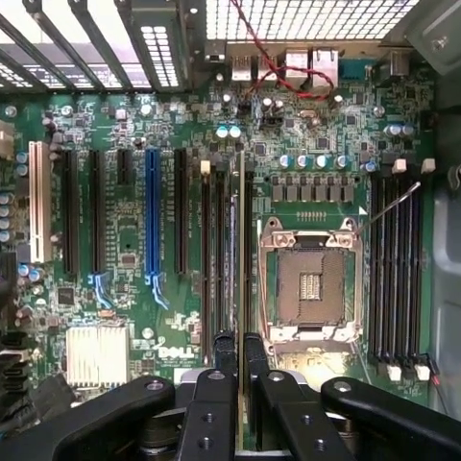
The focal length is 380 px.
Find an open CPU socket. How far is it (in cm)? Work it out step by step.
Location: (310, 285)
Edge pixels: (311, 230), (311, 340)
Size in the image = 340 - 230 = 110 px
Real size: about 8.0 cm
Distance = focal length * real size / size in the image = 380 * 8.0 / 110 = 27.6 cm
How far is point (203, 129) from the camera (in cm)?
27.6
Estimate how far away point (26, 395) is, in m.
0.283
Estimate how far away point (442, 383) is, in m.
0.267
